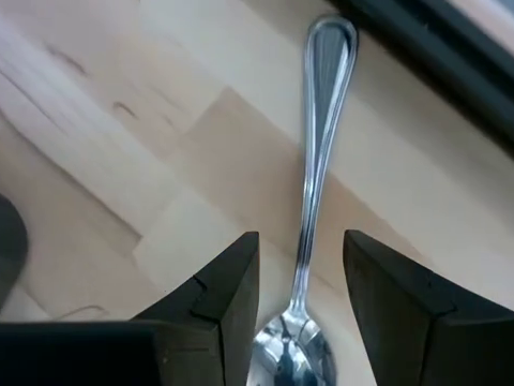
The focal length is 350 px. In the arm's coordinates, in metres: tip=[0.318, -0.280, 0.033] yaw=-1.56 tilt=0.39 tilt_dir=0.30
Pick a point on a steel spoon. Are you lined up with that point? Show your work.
Steel spoon: at (312, 161)
Spot straight below the gripper: (311, 238)
Error right in the picture ~ 0.000 m
Error up in the picture ~ 0.032 m
Picture right, in the arm's axes = (cos(yaw), sin(yaw)) = (cos(-1.56), sin(-1.56)) = (0.011, -1.000)
Picture up, in the arm's axes = (-sin(yaw), cos(yaw)) = (1.000, 0.011)
Move = error right * picture right + error up * picture up = 0.000 * (0.011, -1.000) + 0.032 * (1.000, 0.011) = (0.032, 0.000) m
Target = tip + move = (0.318, -0.280) + (0.032, 0.000) = (0.350, -0.280) m
Distance to move = sqrt(0.032**2 + 0.000**2) = 0.032 m
Lined up (within 0.02 m)? 0.032 >= 0.02, so no
